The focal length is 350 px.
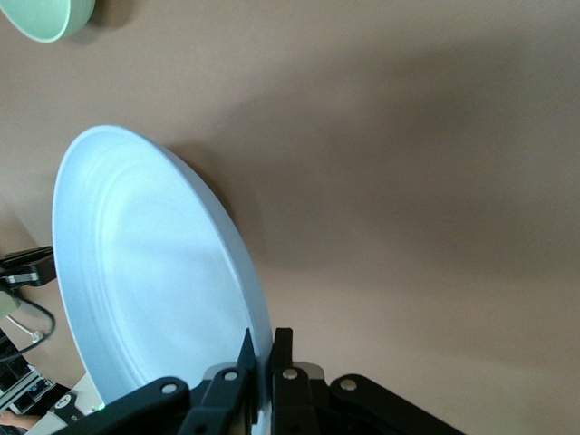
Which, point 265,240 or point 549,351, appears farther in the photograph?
point 265,240

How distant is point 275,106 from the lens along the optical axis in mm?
354

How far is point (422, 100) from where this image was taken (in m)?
0.290

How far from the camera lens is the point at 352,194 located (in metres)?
0.361

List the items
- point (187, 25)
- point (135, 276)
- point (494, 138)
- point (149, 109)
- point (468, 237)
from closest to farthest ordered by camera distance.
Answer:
point (135, 276) → point (494, 138) → point (468, 237) → point (187, 25) → point (149, 109)

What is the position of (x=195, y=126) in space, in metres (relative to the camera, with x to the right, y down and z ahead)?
(-0.115, -0.109, 0.414)

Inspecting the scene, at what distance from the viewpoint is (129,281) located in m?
0.242

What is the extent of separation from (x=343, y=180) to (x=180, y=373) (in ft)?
0.750

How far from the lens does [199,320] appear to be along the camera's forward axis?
0.707 feet

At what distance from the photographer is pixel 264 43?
32.8 cm

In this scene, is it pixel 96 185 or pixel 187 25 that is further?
pixel 187 25

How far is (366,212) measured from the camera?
36.3 cm

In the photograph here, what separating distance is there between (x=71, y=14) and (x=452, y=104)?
38.1 centimetres

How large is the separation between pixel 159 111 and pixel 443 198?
1.112 feet

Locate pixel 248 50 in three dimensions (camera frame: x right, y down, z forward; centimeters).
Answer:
(-4.2, -16.3, 33.8)

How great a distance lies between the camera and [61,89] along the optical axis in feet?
1.606

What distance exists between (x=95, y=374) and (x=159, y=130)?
300 millimetres

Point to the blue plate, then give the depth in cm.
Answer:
(155,282), 23.0 cm
